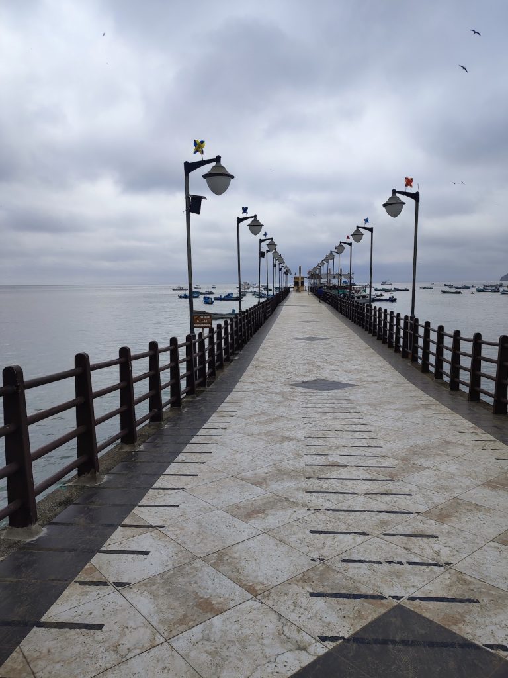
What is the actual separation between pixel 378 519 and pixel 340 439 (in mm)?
2405

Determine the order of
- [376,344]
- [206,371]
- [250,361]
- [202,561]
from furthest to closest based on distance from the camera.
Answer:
[376,344]
[250,361]
[206,371]
[202,561]

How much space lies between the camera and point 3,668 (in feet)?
8.50

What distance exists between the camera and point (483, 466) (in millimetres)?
5582

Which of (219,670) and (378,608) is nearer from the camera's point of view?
(219,670)

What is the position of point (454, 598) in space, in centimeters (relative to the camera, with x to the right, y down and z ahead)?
(136, 176, 317)

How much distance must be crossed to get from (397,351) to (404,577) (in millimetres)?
13256

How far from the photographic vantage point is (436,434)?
22.6ft

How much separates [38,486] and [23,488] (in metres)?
0.29

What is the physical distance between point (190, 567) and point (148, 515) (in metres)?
1.00

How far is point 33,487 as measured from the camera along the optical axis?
4.20 metres

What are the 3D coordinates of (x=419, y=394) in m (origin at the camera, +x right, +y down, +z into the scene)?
(3.45, 1.15, 9.72)

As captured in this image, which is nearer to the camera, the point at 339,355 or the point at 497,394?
the point at 497,394

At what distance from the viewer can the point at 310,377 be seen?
11.5 meters

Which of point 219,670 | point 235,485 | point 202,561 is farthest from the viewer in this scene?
point 235,485

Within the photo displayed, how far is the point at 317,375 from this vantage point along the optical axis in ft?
38.9

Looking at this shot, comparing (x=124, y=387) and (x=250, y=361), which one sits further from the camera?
(x=250, y=361)

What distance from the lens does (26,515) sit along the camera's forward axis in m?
4.07

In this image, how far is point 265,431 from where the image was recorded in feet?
23.4

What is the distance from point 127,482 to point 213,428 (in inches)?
90.5

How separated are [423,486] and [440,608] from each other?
79.0 inches

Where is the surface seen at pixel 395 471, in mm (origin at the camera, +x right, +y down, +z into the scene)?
(1646, 1538, 5441)

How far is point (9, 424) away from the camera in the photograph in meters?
3.93
